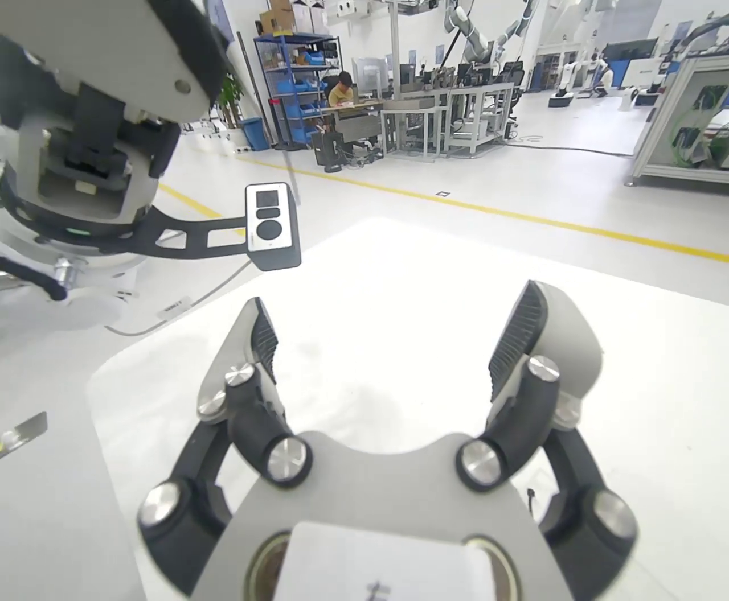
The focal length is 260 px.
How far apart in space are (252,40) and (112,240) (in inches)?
224.85

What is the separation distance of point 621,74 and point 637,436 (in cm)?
763.0

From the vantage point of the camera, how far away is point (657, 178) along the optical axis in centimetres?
246.5

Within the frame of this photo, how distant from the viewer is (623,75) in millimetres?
4917

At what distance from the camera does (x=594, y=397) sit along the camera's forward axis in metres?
0.267

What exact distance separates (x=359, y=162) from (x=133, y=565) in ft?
13.524

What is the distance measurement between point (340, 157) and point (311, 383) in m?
4.003

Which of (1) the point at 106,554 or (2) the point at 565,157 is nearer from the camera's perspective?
(1) the point at 106,554

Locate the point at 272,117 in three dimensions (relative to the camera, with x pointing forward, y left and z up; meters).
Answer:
(4.608, 2.073, 2.982)

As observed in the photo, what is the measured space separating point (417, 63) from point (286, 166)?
2979 mm

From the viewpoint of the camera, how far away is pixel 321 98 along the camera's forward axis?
4.370m

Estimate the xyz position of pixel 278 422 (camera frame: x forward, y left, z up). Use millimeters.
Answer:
(68, 29, -38)

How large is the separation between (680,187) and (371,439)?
3.484 meters

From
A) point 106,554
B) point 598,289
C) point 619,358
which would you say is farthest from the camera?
point 598,289

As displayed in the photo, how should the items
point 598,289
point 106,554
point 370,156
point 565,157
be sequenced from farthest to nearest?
1. point 370,156
2. point 565,157
3. point 598,289
4. point 106,554

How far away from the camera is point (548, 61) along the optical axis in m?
5.397

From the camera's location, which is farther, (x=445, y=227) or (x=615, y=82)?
(x=615, y=82)

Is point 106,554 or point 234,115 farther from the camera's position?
point 234,115

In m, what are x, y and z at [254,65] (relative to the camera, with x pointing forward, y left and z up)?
(4.186, 2.179, 3.555)

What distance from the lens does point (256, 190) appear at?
202mm

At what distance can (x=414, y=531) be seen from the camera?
4.7 cm

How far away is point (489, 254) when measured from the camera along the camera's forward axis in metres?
0.494

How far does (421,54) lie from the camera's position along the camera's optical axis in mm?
4386
